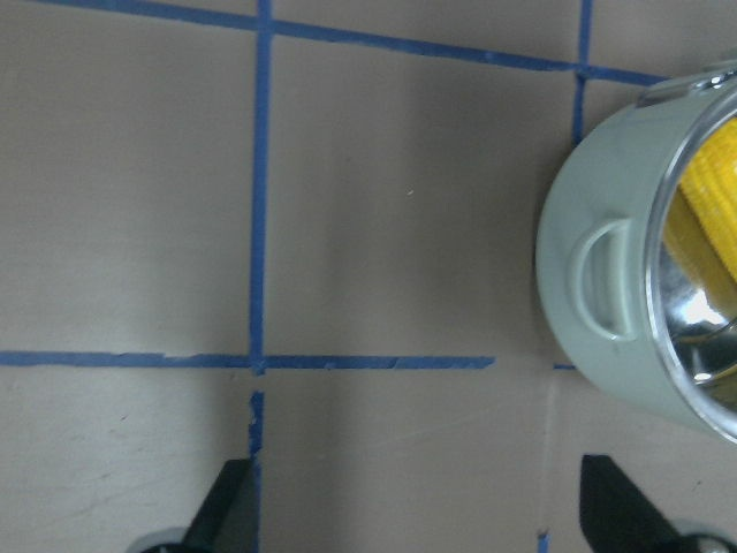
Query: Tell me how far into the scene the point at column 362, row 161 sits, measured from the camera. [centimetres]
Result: 37.9 centimetres
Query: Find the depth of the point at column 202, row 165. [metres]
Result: 0.359 metres
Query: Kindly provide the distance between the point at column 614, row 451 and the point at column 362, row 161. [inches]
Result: 12.7 inches
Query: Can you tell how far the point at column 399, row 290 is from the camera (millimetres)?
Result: 397 millimetres
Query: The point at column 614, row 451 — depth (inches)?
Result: 17.9 inches
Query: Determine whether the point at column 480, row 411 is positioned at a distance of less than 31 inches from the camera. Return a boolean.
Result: true
